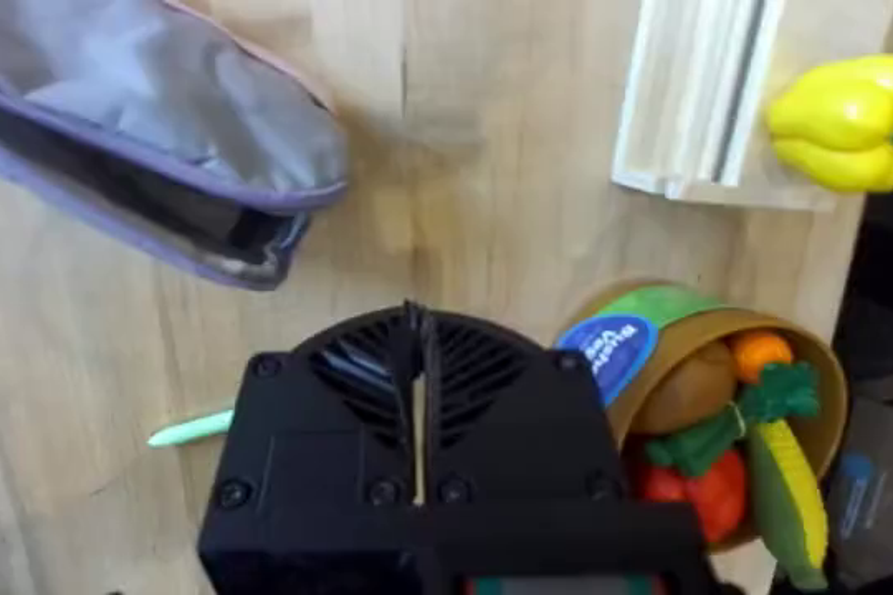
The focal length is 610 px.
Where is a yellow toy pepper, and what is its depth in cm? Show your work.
Location: (854, 113)
Endpoints: (850, 60), (850, 190)
Size in the image = 190 − 60 = 130 px
Physical size ≈ 5.8 cm
Distance = focal length × physical size / size in the image = 610 × 5.8 / 130 = 27.2 cm
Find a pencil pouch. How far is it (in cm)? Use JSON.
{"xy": [103, 98], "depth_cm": 20.5}
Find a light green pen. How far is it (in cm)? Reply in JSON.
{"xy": [205, 427], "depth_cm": 33.6}
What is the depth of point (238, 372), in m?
0.337
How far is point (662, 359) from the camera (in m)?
0.290
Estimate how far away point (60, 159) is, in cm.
21.5
